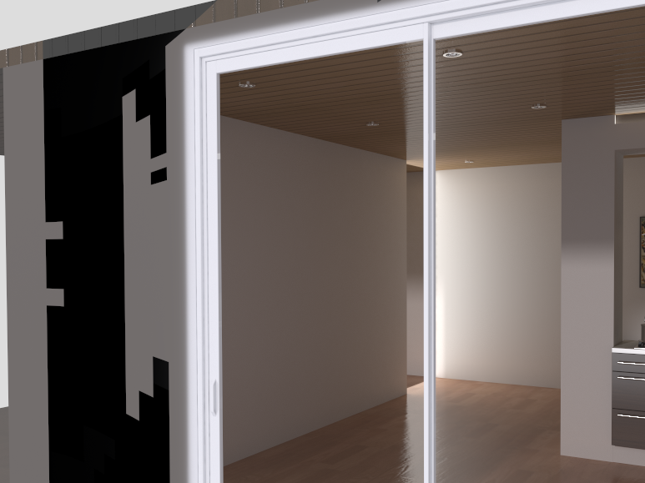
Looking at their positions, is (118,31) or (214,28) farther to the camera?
(118,31)

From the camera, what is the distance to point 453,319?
9527mm

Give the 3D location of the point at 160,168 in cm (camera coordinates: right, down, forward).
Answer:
(-78, -35, 357)

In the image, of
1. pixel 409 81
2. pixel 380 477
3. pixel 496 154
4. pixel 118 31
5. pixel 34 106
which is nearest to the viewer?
pixel 118 31

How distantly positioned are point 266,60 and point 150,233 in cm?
101

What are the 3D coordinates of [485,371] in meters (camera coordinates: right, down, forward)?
(2.05, 1.64, 9.30)

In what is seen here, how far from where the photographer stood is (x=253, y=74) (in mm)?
4394

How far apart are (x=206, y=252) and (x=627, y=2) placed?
78.9 inches

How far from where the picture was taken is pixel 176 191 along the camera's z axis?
11.5 ft

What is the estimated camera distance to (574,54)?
400 cm

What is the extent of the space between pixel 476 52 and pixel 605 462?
353 centimetres

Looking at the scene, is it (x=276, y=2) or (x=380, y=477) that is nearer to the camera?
(x=276, y=2)

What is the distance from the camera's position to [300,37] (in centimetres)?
316

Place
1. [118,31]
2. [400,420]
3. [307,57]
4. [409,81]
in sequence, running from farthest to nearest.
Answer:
[400,420]
[409,81]
[118,31]
[307,57]

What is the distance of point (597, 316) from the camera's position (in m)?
5.81

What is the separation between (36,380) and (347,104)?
278cm

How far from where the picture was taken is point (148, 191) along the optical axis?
11.8 ft

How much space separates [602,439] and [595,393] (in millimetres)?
361

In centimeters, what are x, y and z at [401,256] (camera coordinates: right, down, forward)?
(90, 17, 844)

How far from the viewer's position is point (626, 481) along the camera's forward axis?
5.24 meters

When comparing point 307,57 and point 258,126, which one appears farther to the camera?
point 258,126

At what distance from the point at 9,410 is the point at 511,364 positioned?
648 centimetres

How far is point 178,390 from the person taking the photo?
350cm
